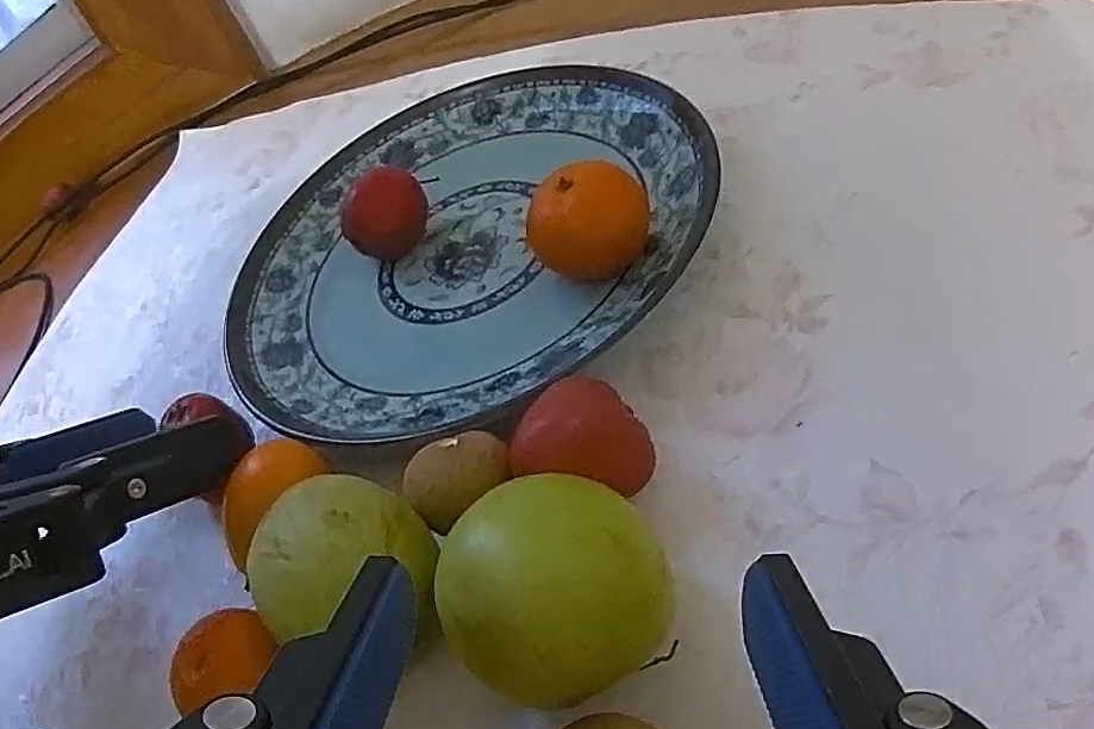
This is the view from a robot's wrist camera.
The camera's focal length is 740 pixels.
Q1. When the blue patterned plate located at [297, 286] is dragged toward the photo's centre, which side of it leads, left or right?
A1. right

Q2. An arrow drawn on the photo from the orange located at [587, 218] to the red pomegranate points which way horizontally, left or right?
A2. left

Q3. Sliding the red pomegranate away from the red fruit located at [583, 435]? Push it right or left, as the camera sees it?
A3. left

Q4. If the red pomegranate and the red fruit located at [583, 435] were lined up directly in front of the lens without changing how far each is from it, which would be at least partly hidden, the red fruit located at [583, 435] or the red pomegranate?
A4. the red pomegranate

Q5. Does the red pomegranate fall short of being as close to the camera as the red fruit located at [583, 435]?
A5. yes

